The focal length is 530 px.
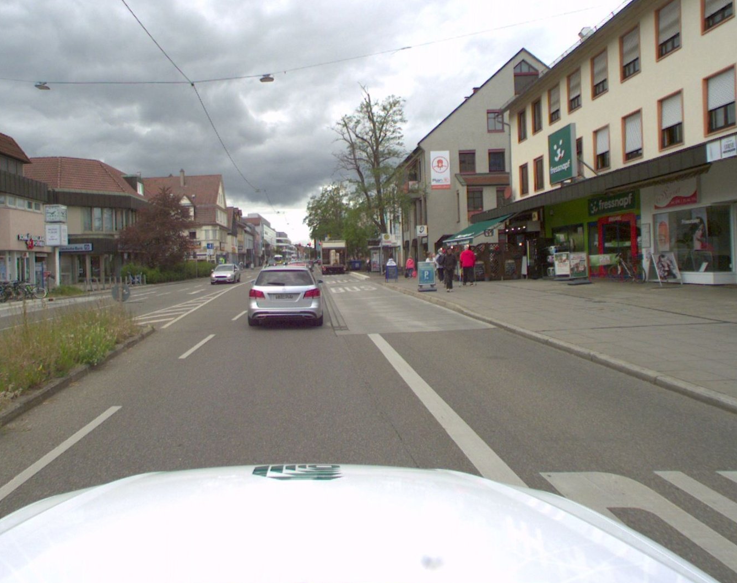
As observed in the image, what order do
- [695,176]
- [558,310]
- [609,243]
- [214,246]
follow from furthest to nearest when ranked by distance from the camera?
[214,246]
[609,243]
[695,176]
[558,310]

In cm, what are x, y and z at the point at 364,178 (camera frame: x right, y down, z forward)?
(-65, -896, 4285)

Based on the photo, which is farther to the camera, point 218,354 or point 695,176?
point 695,176

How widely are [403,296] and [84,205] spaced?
36419 mm

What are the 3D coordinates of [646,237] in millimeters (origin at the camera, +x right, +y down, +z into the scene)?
(9292, -1897, 19991)

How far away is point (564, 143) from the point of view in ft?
71.1

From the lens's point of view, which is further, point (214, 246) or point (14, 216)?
point (214, 246)

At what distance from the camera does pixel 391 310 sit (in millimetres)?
16113

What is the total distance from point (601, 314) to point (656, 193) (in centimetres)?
892

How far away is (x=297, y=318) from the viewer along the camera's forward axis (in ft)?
39.3

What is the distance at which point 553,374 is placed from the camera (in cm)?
734

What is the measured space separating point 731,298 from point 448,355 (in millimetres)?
8862

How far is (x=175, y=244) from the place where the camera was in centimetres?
4356

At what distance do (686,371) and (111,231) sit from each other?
159ft

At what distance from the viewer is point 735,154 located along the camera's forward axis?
524 inches

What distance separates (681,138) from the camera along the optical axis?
61.5ft

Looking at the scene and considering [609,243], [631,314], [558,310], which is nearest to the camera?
[631,314]

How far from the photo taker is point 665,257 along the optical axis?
18.2 meters

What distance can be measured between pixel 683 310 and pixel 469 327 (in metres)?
4.62

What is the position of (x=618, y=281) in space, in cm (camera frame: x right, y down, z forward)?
(859, -42, 2053)

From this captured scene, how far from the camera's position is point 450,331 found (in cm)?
1150

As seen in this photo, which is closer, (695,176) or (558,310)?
(558,310)

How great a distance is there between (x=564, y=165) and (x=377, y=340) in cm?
1481
